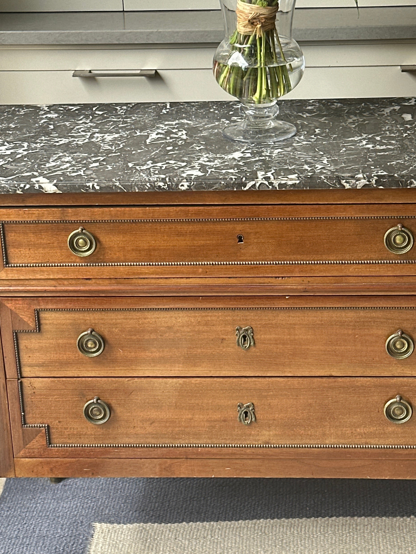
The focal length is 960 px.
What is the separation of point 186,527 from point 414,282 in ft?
2.75

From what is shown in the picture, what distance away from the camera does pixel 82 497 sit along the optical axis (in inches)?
90.8

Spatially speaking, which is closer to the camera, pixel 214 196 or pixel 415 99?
pixel 214 196

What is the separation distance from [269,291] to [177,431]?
34cm

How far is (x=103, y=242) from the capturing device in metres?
1.72

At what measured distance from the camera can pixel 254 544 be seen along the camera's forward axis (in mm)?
2105

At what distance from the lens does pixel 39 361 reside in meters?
1.82

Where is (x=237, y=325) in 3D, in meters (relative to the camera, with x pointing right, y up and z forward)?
(0.05, -0.09, 1.76)

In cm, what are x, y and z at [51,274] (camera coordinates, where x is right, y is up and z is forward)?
(-28, 0, 175)

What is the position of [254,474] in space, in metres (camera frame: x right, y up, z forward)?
(0.09, -0.38, 1.86)

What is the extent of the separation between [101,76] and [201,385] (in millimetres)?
870

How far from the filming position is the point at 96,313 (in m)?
1.77

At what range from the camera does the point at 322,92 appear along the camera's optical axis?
2.28m

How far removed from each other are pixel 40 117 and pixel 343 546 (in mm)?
1120

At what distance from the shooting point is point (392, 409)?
1.79m

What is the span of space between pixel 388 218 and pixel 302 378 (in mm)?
348

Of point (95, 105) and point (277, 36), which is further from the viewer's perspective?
point (95, 105)

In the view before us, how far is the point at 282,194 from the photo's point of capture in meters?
1.65

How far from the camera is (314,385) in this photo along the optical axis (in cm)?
179

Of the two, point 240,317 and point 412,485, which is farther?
point 412,485

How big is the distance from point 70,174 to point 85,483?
96 cm
